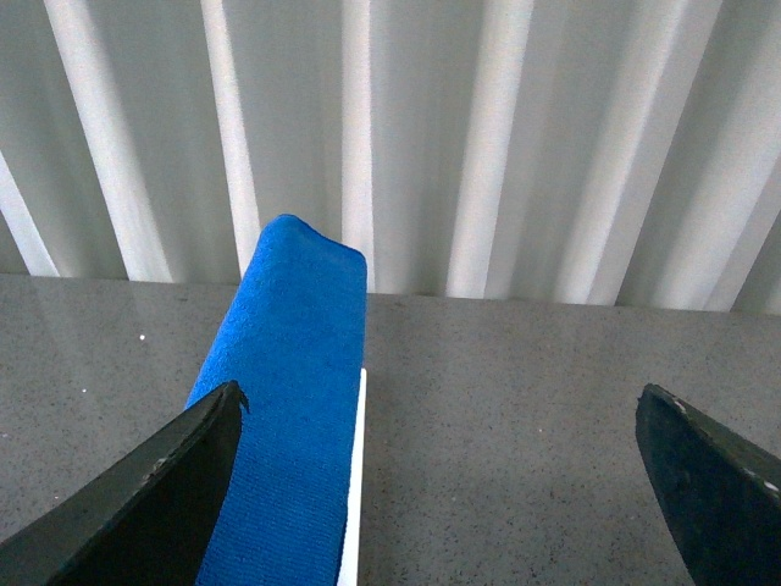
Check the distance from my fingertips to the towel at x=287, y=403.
From the end effector fingertips to the towel at x=287, y=403 it is 168 millimeters.
